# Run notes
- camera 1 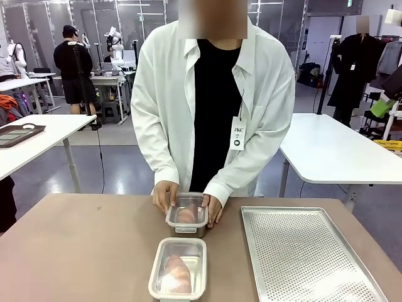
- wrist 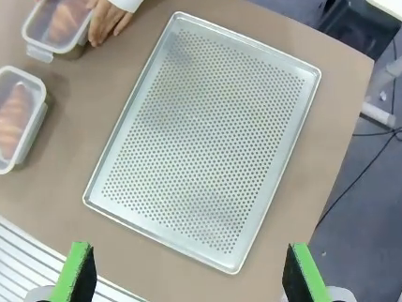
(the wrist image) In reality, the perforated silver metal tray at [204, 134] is 0.308 m wide.
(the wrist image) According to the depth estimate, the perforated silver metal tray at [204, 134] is 0.604 m from the camera.
